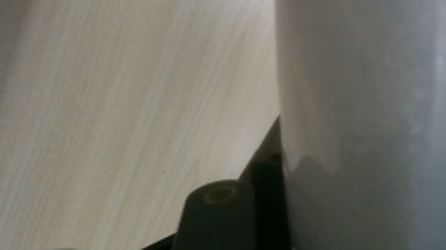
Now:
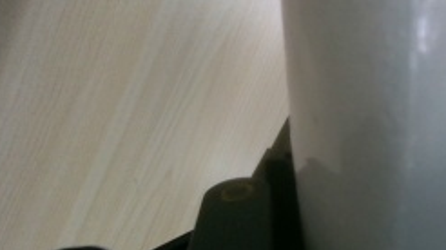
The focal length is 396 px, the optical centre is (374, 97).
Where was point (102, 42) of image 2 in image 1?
[126, 40]
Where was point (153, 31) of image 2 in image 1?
[174, 27]
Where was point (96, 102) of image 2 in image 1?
[125, 98]
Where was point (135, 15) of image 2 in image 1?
[156, 12]
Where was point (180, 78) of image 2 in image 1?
[202, 72]
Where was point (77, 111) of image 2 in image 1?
[107, 107]
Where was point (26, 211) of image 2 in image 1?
[67, 202]
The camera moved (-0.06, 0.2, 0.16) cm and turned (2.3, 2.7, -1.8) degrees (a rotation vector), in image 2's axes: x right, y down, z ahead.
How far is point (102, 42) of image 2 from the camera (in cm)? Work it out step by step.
Match in image 1: (126, 40)
Lens distortion: small
Corrected for the turn = (126, 40) rotated by (-2.3, -2.7, 1.8) degrees = (102, 46)
Parallax in y = 46 - 42 = 4 px, too small to triangulate
Depth by eye ≈ 18.1 cm
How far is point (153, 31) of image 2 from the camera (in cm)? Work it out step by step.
Match in image 1: (174, 27)
Lens distortion: small
Corrected for the turn = (174, 27) rotated by (-2.3, -2.7, 1.8) degrees = (154, 35)
Parallax in y = 35 - 31 = 4 px, too small to triangulate
Depth by eye ≈ 20.7 cm
